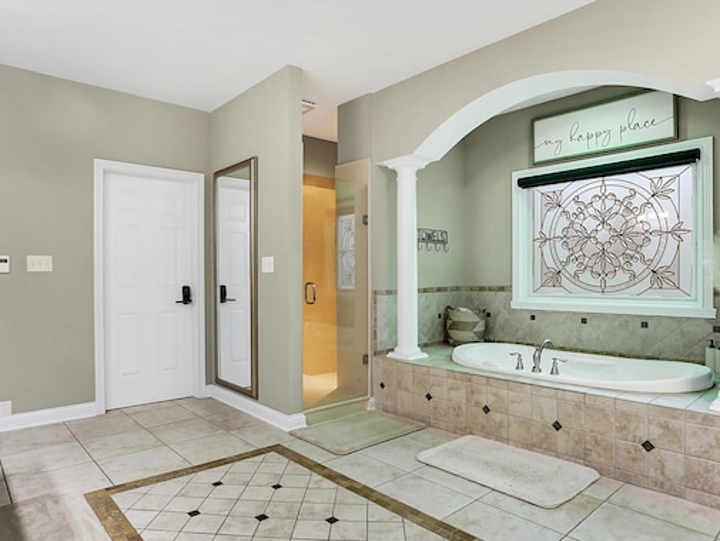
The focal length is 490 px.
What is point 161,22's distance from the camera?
3018 mm

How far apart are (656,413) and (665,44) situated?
1924mm

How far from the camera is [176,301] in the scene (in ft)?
14.6

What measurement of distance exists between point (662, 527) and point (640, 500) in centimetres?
26

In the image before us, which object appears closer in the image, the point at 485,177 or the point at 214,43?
the point at 214,43

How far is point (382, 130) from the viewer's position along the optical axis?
4135 millimetres

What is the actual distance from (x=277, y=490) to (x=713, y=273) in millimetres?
3278

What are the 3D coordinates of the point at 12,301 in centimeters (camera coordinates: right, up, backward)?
(-259, -23, -356)

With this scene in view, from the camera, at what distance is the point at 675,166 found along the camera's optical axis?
370 centimetres

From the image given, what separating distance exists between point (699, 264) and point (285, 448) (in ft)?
10.5

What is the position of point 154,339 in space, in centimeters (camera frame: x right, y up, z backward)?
(-185, -62, -434)

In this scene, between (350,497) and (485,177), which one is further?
(485,177)

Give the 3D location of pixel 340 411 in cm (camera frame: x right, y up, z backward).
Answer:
(-17, -117, -402)

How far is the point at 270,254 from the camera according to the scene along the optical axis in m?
3.84

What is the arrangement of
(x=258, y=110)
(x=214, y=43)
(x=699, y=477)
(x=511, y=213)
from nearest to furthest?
(x=699, y=477) < (x=214, y=43) < (x=258, y=110) < (x=511, y=213)

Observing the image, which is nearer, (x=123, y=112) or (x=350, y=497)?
(x=350, y=497)

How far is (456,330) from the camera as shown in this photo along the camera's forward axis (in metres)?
4.56

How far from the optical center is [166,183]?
4.42 m

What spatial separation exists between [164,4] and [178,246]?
2177 millimetres

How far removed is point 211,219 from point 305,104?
4.50 ft

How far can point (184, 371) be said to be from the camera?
178 inches

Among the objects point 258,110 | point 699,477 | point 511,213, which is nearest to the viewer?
point 699,477

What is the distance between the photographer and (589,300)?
415 centimetres
